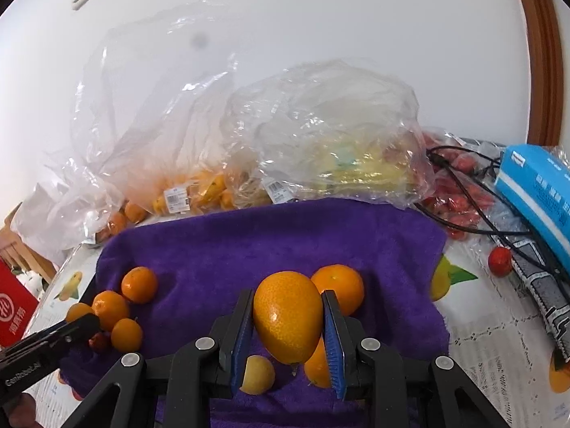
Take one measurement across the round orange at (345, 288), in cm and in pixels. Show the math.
True size ≈ 3.8 cm
Opposite edges: (322, 267), (361, 303)
Apparent size = sqrt((361 - 322)^2 + (303 - 267)^2) = 53 px
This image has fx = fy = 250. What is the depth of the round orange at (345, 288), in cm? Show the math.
Distance from the camera = focal length * true size / apparent size = 250 * 3.8 / 53 = 17.9 cm
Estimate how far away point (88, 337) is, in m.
0.142
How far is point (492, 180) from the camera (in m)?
0.218
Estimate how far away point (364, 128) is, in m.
0.186
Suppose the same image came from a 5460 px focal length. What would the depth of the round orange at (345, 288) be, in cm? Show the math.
Distance from the camera = focal length * true size / apparent size = 5460 * 3.8 / 53 = 391.5 cm
